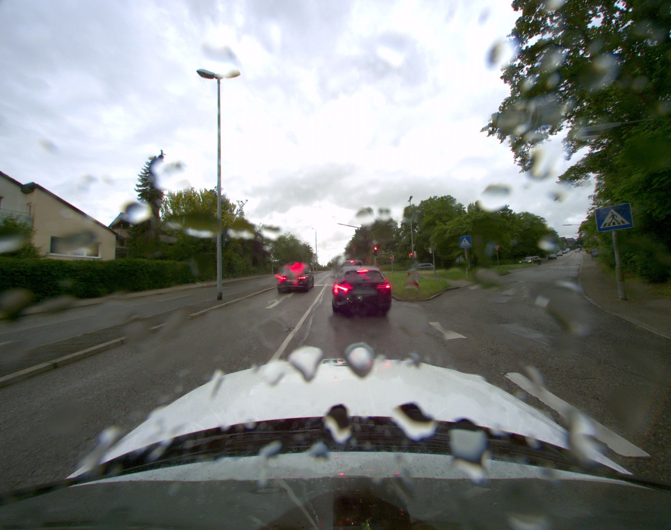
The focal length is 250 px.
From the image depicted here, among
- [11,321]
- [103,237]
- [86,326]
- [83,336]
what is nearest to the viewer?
[83,336]

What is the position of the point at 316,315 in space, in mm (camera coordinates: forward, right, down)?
(7301, -690, 1498)

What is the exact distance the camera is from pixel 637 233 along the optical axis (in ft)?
28.9

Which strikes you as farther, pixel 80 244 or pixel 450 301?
pixel 80 244

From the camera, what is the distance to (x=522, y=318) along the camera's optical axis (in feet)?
21.0

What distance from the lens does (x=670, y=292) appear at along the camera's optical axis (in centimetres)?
777

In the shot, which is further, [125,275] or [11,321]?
[125,275]

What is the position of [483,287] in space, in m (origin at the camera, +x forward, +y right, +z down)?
(13.95, 7.96, 1.30)

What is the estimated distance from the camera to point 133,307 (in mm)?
10501

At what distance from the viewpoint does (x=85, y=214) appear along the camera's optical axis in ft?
72.9

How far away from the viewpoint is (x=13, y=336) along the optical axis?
6.10m

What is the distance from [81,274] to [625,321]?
74.0ft

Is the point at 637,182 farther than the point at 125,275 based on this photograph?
No

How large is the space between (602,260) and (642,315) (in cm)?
1497

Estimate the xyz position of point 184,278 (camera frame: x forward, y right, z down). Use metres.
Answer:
(23.40, -14.47, 1.33)

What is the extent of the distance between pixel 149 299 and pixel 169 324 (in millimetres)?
9091

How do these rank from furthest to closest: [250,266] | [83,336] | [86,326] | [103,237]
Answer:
[250,266] > [103,237] > [86,326] > [83,336]

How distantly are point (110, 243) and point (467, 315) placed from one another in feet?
101

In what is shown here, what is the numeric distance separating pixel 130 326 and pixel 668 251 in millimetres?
17942

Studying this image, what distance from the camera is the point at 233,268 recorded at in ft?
112

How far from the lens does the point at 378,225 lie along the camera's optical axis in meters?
62.8

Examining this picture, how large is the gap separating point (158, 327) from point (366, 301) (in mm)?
5466

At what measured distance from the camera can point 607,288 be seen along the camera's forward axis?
10.8 metres
